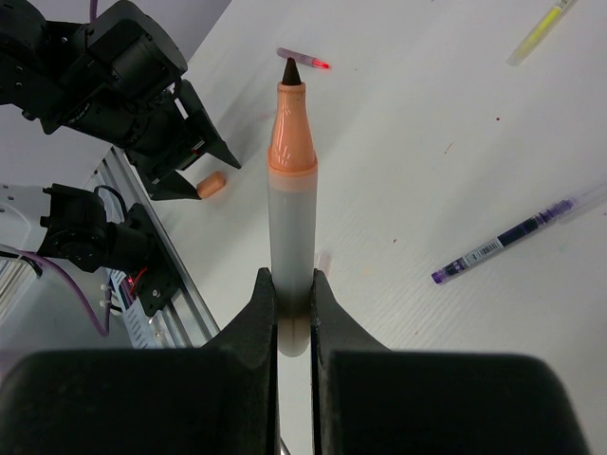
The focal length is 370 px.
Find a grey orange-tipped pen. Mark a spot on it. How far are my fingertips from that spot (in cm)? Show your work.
Where the fingertips would meet: at (297, 280), depth ≈ 14.9 cm
Grey orange-tipped pen: at (291, 155), depth ≈ 9.4 cm
Ahead = object depth - fingertip depth = 9.4 - 14.9 = -5.5 cm
Right of the fingertips ≈ -0.1 cm
Down from the fingertips ≈ -3.9 cm
Total distance = sqrt(ahead^2 + right^2 + down^2) = sqrt((-5.5)^2 + (-0.1)^2 + (-3.9)^2) = 6.7 cm
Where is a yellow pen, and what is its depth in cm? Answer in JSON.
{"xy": [548, 21], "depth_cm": 31.8}
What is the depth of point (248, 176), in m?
0.477
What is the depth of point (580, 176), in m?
0.270
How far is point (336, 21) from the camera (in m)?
0.474
